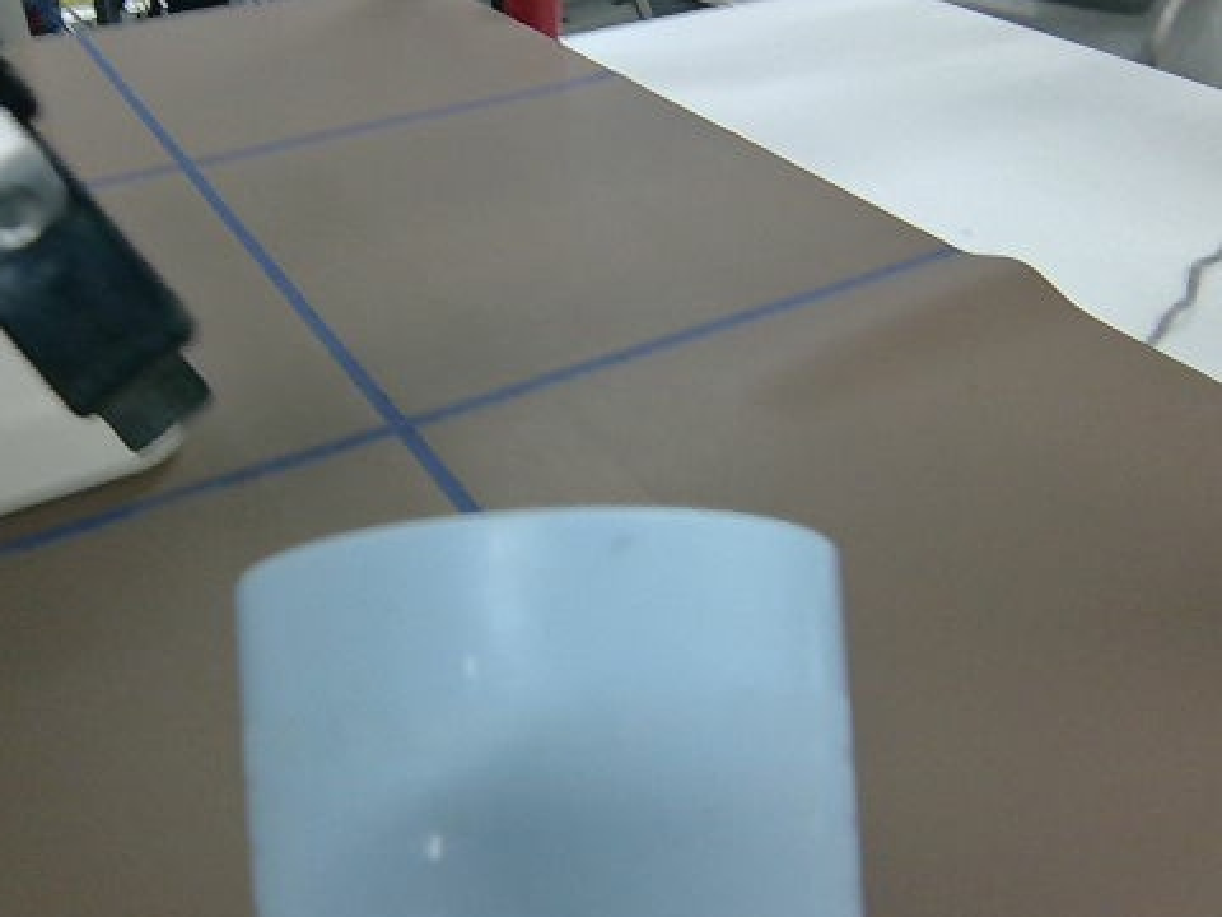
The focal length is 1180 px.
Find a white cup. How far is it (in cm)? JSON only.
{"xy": [553, 773], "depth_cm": 10.4}
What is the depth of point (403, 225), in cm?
82.2
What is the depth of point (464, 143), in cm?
93.7
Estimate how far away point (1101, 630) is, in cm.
48.6
